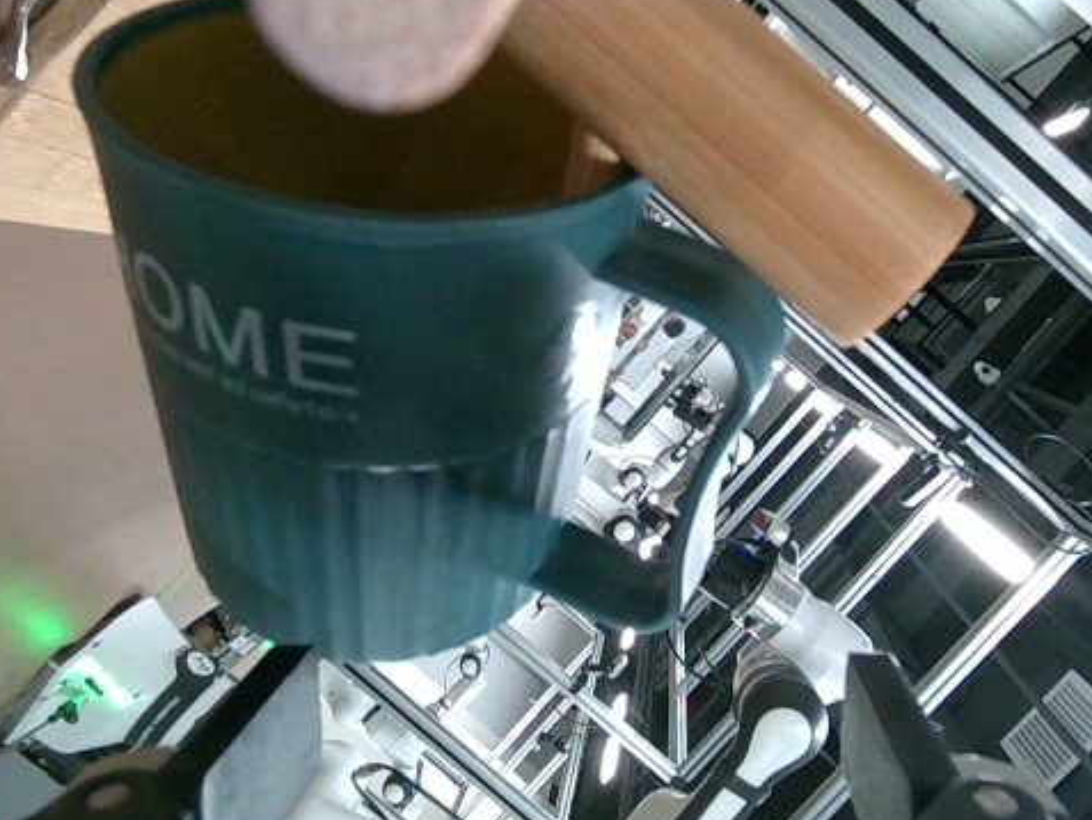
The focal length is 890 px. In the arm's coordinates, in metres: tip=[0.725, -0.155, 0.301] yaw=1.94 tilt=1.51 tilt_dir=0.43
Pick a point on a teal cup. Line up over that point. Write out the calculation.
Teal cup: pixel (376, 298)
Where the gripper would land: (491, 622)
Error right in the image ≈ 0.040 m, ignoring height (the point only appears left of the landing spot because of the viewpoint)
Error up in the image ≈ 0.055 m
Image right, in the arm's axes = (cos(yaw), sin(yaw)) = (cos(1.94), sin(1.94)) = (-0.361, 0.933)
Image up, in the arm's axes = (-sin(yaw), cos(yaw)) = (-0.933, -0.361)
Move = error right · image right + error up · image up = 0.040 · (-0.361, 0.933) + 0.055 · (-0.933, -0.361) = (-0.066, 0.017) m
Goal = tip + move = (0.725, -0.155) + (-0.066, 0.017) = (0.659, -0.138) m
Length of the move = √((-0.066)² + 0.017²) = 0.068 m
Lined up to begin with (within 0.02 m)? 0.068 ≥ 0.02, so no
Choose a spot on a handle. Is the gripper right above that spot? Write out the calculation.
Handle: pixel (621, 589)
Where the gripper would land: (491, 622)
Error right in the image ≈ 0.021 m
Error up in the image ≈ 0.004 m
Image right, in the arm's axes = (cos(yaw), sin(yaw)) = (cos(1.94), sin(1.94)) = (-0.361, 0.933)
Image up, in the arm's axes = (-sin(yaw), cos(yaw)) = (-0.933, -0.361)
Move = error right · image right + error up · image up = 0.021 · (-0.361, 0.933) + 0.004 · (-0.933, -0.361) = (-0.011, 0.018) m
Goal = tip + move = (0.725, -0.155) + (-0.011, 0.018) = (0.714, -0.137) m
Length of the move = √((-0.011)² + 0.018²) = 0.021 m
Lined up (within 0.02 m)? 0.021 ≥ 0.02, so no
